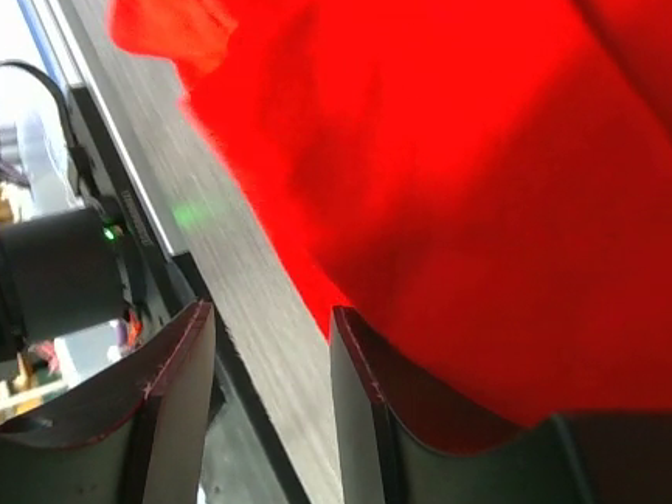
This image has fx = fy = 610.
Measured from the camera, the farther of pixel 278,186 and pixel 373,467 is pixel 278,186.
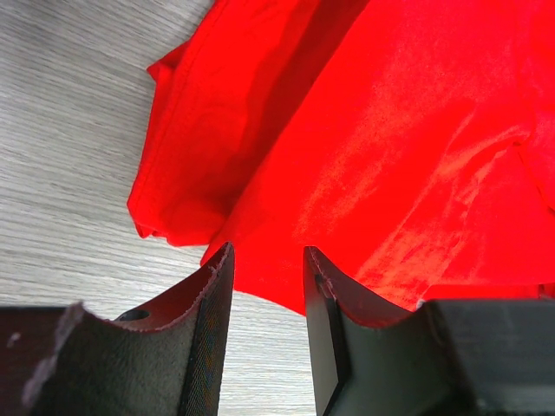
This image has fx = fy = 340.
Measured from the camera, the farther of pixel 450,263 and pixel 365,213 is pixel 450,263.
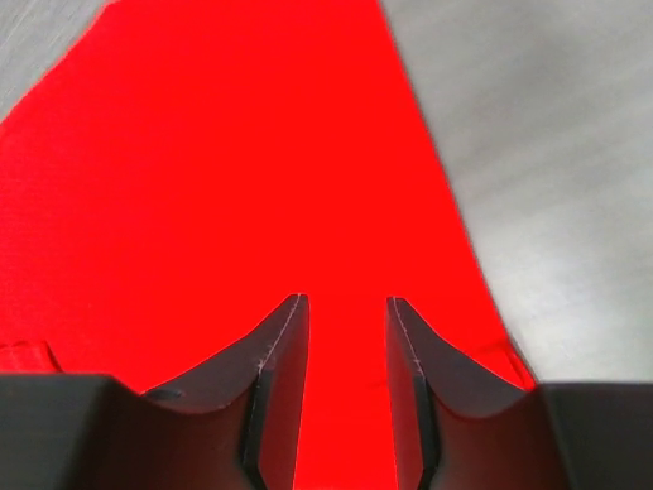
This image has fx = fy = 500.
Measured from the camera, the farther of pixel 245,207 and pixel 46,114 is pixel 46,114.
